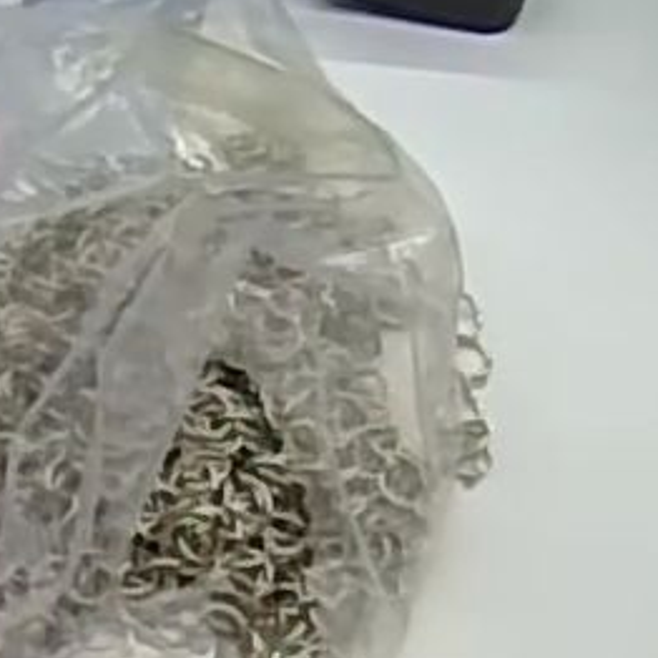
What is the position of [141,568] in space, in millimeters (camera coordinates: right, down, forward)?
(-42, 54, 358)

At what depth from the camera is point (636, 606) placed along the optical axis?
0.374 meters

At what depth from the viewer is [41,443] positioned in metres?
0.363

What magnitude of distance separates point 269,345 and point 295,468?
1.31 inches

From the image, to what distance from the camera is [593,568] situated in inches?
14.92

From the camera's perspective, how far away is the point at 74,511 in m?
0.360

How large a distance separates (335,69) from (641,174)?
8.9 cm

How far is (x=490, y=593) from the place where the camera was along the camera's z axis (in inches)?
14.62

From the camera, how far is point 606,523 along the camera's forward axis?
386 millimetres

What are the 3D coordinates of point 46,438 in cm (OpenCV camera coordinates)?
(-6.4, 2.5, 36.3)

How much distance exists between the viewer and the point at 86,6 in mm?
461

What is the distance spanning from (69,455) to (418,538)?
8.1cm

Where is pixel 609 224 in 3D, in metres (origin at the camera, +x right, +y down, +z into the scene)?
(0.074, -0.028, 0.440)

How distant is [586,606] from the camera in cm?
37.4

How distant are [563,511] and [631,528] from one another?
1.6 centimetres

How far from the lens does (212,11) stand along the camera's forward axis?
0.451m
